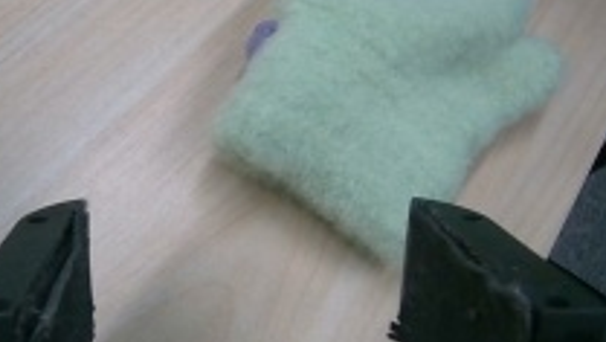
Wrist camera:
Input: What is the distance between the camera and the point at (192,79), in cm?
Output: 16.7 cm
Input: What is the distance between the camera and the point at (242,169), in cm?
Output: 15.4 cm
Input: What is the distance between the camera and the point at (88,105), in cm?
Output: 15.2 cm
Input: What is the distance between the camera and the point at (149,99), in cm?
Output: 16.0 cm
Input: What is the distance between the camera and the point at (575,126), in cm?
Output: 21.0 cm
